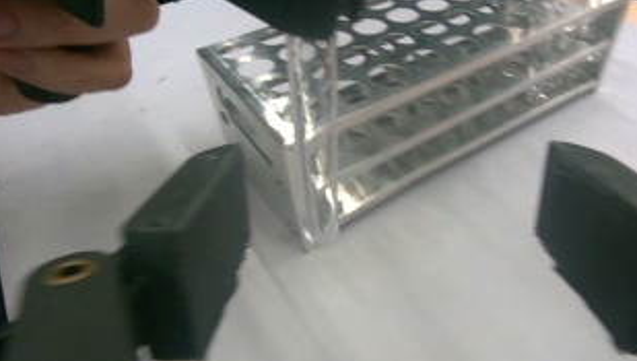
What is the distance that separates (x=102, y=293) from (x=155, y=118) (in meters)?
0.293

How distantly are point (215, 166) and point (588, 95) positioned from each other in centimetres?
30.4

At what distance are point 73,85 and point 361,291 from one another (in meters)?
0.149

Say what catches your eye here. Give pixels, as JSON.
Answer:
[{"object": "clear rack", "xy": [421, 64]}]

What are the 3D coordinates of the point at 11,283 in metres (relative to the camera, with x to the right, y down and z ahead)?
(-0.155, 0.052, 0.242)

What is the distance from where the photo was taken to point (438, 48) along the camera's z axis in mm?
224

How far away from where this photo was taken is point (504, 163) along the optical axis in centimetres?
26.3

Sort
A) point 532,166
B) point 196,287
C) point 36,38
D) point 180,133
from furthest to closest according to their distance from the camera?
point 180,133
point 532,166
point 36,38
point 196,287

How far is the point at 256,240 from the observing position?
24.4 cm

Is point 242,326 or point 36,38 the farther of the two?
point 242,326

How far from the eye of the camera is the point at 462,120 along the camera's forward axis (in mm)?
250

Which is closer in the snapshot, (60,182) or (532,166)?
(532,166)

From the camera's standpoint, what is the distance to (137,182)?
11.39 inches

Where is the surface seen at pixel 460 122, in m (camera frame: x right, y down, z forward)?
(0.078, -0.031, 0.238)

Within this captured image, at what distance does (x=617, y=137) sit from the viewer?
26.8 cm

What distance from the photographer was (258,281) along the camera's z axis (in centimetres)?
22.5

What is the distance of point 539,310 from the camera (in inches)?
7.64

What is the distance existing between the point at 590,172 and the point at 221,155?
72mm
